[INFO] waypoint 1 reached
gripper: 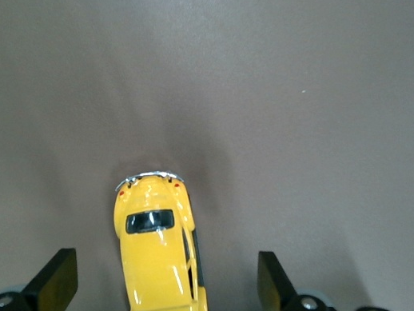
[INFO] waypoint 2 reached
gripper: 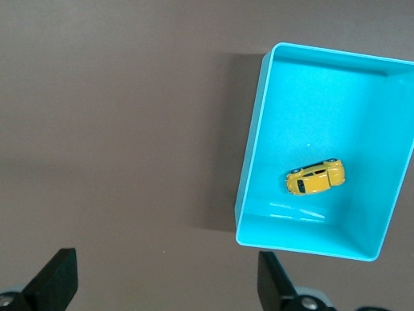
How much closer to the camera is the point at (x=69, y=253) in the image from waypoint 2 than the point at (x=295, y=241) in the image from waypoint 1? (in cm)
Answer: 6.6 cm
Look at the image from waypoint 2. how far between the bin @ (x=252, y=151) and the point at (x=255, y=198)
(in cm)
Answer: 16.3 cm
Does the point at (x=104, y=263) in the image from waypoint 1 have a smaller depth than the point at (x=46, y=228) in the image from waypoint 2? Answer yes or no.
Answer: yes
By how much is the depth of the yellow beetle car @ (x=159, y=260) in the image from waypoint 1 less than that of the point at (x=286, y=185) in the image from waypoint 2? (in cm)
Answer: 42.3 cm
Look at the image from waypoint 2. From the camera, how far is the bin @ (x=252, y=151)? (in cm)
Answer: 46.8 cm
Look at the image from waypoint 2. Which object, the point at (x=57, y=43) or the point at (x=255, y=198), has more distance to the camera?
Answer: the point at (x=255, y=198)
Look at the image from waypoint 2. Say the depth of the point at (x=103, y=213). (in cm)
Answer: 60.3 cm
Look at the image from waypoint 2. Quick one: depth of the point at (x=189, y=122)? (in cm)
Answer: 56.1 cm
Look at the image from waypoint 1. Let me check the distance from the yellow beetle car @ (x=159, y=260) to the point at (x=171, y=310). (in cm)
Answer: 3.0 cm
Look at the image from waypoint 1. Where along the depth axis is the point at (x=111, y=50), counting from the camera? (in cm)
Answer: 18.4 cm
